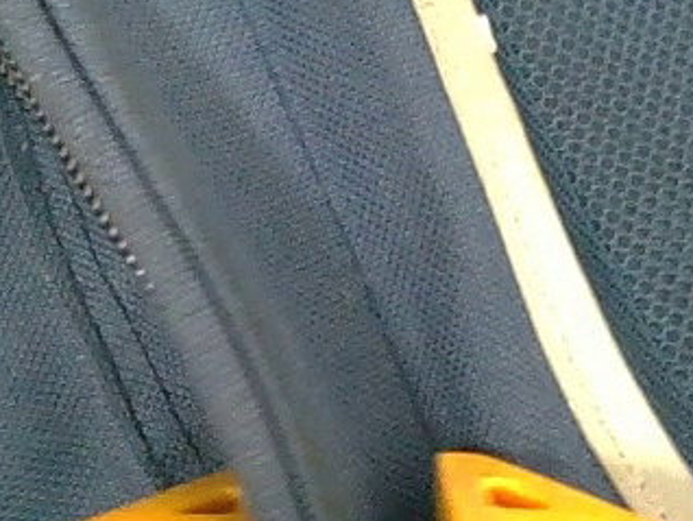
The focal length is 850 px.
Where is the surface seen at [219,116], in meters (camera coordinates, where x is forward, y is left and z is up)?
(0.086, 0.013, 0.015)

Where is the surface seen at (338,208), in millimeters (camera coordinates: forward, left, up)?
(92, 1, 6)

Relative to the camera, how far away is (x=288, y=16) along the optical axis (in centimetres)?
9.4

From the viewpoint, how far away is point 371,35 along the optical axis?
0.10 m

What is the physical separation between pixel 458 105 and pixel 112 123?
0.126 ft

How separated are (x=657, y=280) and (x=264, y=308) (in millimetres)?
43

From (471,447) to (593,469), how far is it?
1.3 cm

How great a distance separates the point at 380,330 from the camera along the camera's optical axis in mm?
92

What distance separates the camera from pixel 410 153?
0.09 metres

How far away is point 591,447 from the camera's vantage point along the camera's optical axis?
0.09 meters

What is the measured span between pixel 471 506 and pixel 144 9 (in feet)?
0.19

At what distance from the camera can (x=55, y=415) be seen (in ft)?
0.37

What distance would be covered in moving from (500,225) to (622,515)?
31mm

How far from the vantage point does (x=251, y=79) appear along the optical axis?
90 mm

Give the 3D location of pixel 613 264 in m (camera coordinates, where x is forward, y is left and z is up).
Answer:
(0.091, -0.029, 0.000)

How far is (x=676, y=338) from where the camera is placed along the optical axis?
9.0cm

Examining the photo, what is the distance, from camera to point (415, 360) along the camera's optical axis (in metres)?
0.09
